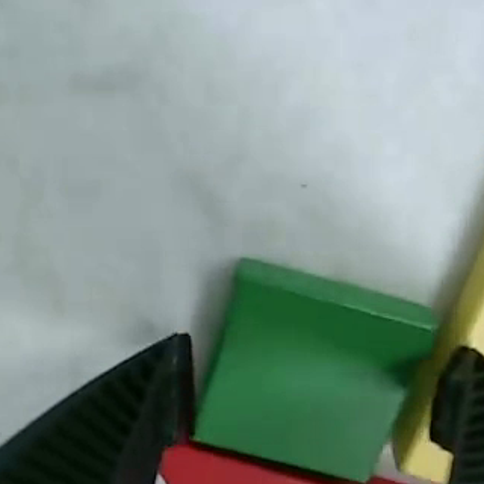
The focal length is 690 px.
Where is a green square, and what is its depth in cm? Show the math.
Position in the image: (319, 353)
Edge pixels: (219, 349), (404, 397)
Size in pixels = sqrt((404 - 219)^2 + (397 - 349)^2) = 191 px
Physical size ≈ 3.4 cm
Depth = focal length * physical size / size in pixels = 690 * 3.4 / 191 = 12.3 cm
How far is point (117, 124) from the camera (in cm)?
11.2
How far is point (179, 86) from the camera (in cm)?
10.9
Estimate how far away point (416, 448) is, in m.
0.13
